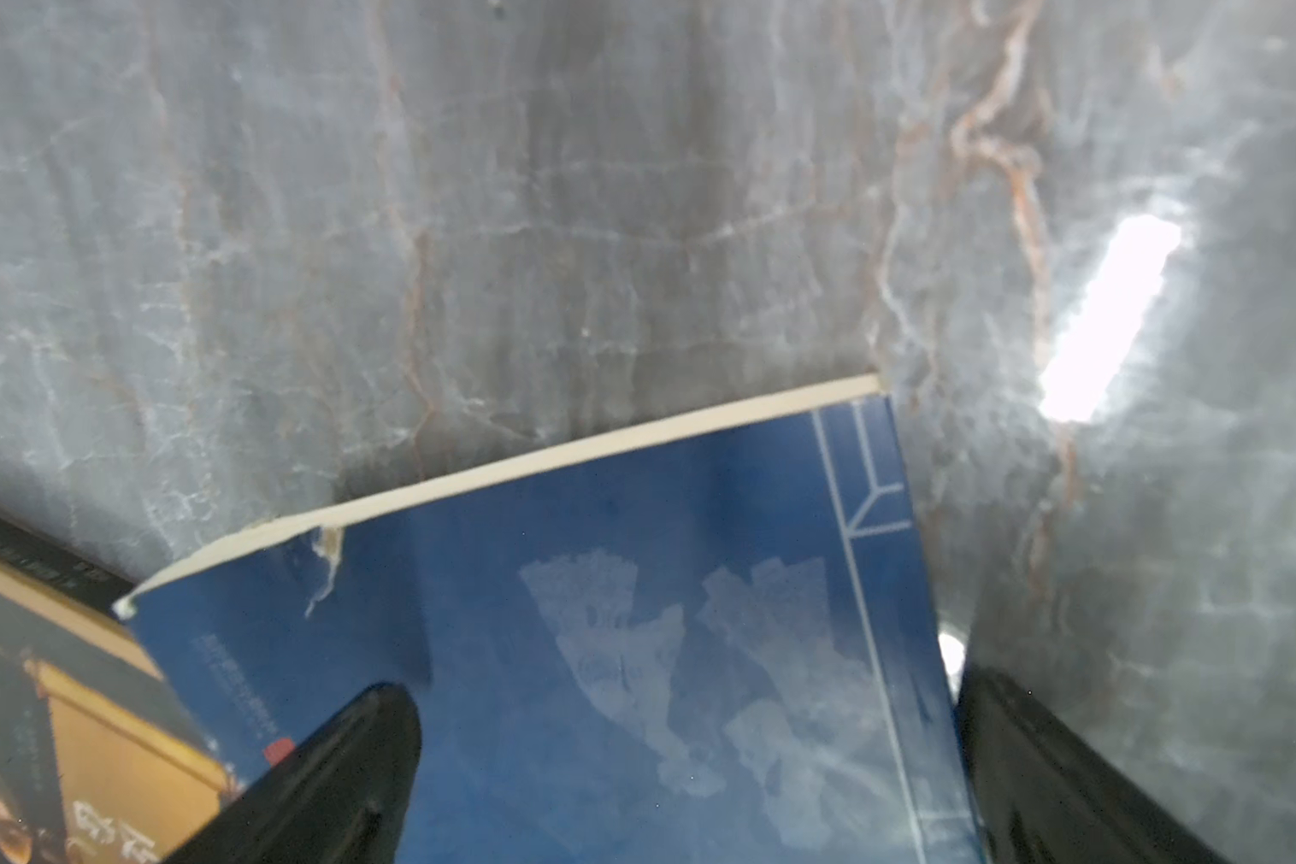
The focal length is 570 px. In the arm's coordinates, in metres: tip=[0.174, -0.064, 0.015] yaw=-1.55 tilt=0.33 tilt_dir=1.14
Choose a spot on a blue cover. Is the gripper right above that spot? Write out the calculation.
Blue cover: pixel (652, 624)
Where the gripper would land: (684, 697)
Error right in the picture ≈ -0.006 m
Error up in the picture ≈ 0.013 m
Picture right, in the arm's axes = (cos(yaw), sin(yaw)) = (cos(-1.55), sin(-1.55)) = (0.021, -1.000)
Picture up, in the arm's axes = (-sin(yaw), cos(yaw)) = (1.000, 0.021)
Move = error right * picture right + error up * picture up = -0.006 * (0.021, -1.000) + 0.013 * (1.000, 0.021) = (0.013, 0.006) m
Target = tip + move = (0.174, -0.064) + (0.013, 0.006) = (0.187, -0.058) m
Distance to move = sqrt(0.013^2 + 0.006^2) = 0.014 m
Lined up (within 0.02 m)? 0.014 < 0.02, so yes
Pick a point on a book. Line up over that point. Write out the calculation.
Book: pixel (54, 780)
Where the gripper would land: (684, 697)
Error right in the picture ≈ -0.190 m
Error up in the picture ≈ -0.079 m
Picture right, in the arm's axes = (cos(yaw), sin(yaw)) = (cos(-1.55), sin(-1.55)) = (0.021, -1.000)
Picture up, in the arm's axes = (-sin(yaw), cos(yaw)) = (1.000, 0.021)
Move = error right * picture right + error up * picture up = -0.190 * (0.021, -1.000) + (-0.079) * (1.000, 0.021) = (-0.083, 0.188) m
Target = tip + move = (0.174, -0.064) + (-0.083, 0.188) = (0.091, 0.124) m
Distance to move = sqrt((-0.083)^2 + 0.188^2) = 0.206 m
Lined up to begin with (within 0.02 m)? 0.206 >= 0.02, so no
